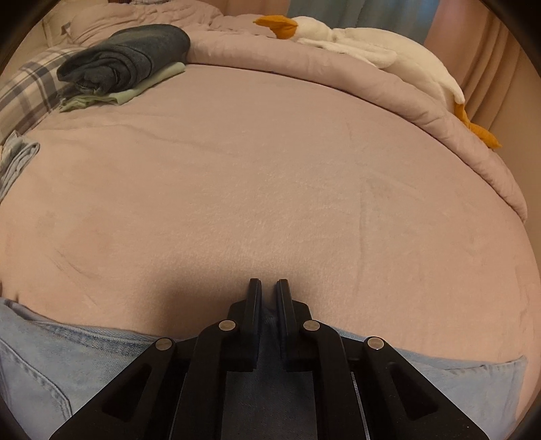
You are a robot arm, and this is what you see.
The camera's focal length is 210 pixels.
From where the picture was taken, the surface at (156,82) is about 259 mm away.
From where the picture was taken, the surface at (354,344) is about 71 mm away.
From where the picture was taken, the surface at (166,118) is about 196 mm away.
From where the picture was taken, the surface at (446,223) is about 178 mm away.
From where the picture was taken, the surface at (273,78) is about 321 mm away.
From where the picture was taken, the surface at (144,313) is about 93 mm away.
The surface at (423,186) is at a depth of 207 mm.
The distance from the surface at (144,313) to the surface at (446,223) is 293 mm.
